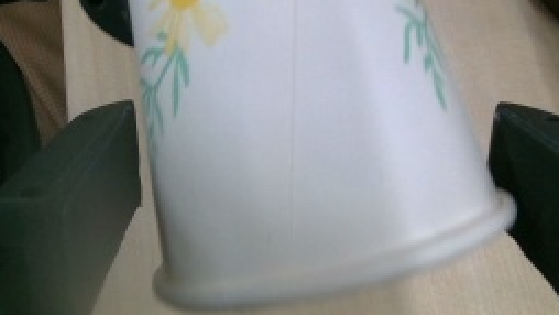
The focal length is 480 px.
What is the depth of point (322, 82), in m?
0.070
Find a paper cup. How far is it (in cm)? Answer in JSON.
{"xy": [300, 67], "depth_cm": 7.0}
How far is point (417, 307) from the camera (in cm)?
16.5
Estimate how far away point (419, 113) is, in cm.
7.2
